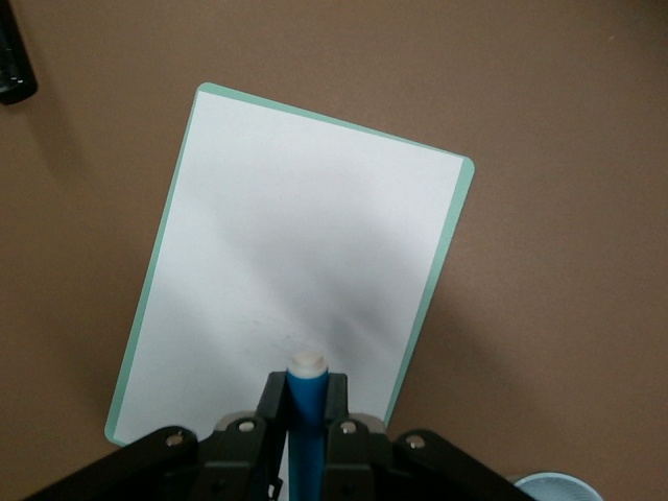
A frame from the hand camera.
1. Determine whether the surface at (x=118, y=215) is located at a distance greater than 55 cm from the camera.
Nope.
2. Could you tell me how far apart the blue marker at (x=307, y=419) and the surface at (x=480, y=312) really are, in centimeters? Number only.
19.3
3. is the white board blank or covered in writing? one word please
blank
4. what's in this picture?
a black gripper is holding a blue pen-like object with a white end over a white board with a green border, on a brown surface.
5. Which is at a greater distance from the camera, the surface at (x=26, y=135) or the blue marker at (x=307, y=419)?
surface at (x=26, y=135)
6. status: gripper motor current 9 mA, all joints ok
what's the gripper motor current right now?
the gripper motor current is 9 mA.
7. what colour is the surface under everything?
it's brown.
